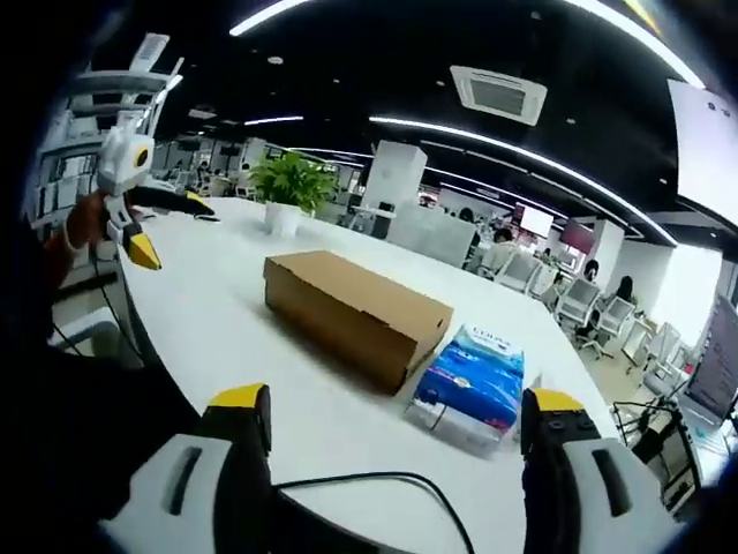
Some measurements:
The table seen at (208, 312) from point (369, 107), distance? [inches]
174.7 inches
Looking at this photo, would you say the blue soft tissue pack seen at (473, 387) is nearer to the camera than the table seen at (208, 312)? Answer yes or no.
yes
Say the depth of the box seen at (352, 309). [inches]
12.0 inches
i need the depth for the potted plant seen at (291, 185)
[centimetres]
80.1 centimetres
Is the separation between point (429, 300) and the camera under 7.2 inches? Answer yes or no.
no
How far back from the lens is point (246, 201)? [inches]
62.1 inches
